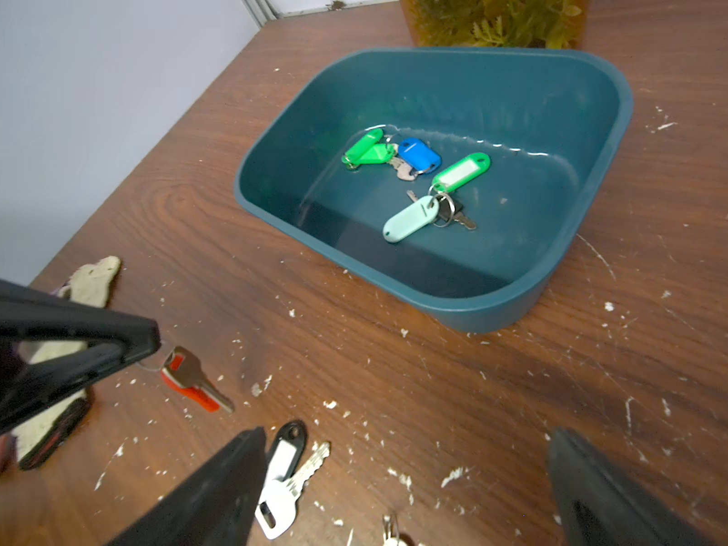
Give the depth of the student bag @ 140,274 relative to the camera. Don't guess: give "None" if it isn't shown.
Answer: None
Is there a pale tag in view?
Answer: yes
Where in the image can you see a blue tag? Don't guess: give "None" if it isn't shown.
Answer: 419,154
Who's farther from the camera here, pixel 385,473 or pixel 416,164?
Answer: Pixel 416,164, it's more distant.
